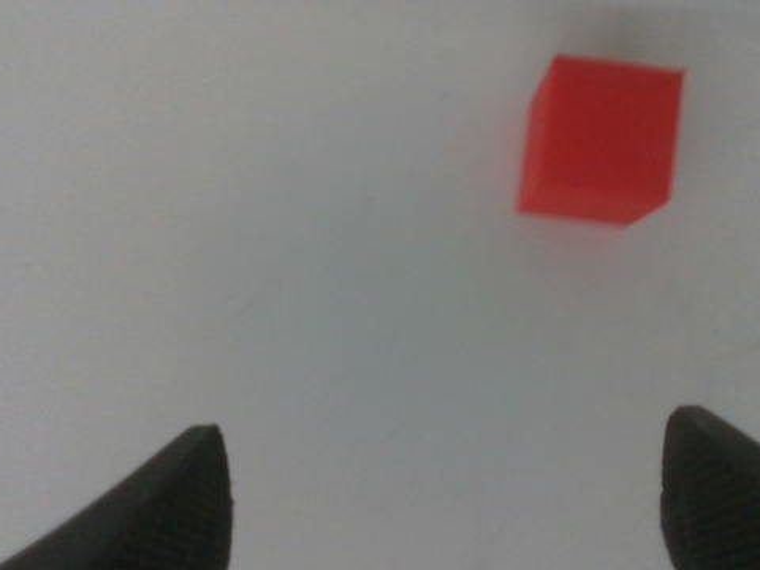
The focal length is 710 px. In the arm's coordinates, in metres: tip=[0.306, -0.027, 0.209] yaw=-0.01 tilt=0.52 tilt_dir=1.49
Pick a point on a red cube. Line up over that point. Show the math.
Red cube: at (604, 140)
Spot straight below the gripper: (431, 413)
Offset right in the image ≈ 0.066 m
Offset up in the image ≈ 0.099 m
Image right, in the arm's axes = (cos(yaw), sin(yaw)) = (cos(-0.01), sin(-0.01)) = (1.000, -0.010)
Image up, in the arm's axes = (-sin(yaw), cos(yaw)) = (0.010, 1.000)
Move = offset right · image right + offset up · image up = 0.066 · (1.000, -0.010) + 0.099 · (0.010, 1.000) = (0.067, 0.098) m
New position = tip + move = (0.306, -0.027) + (0.067, 0.098) = (0.373, 0.071) m
Distance to move = √(0.067² + 0.098²) = 0.119 m
Lined up before moving (within 0.02 m)? 0.119 ≥ 0.02, so no
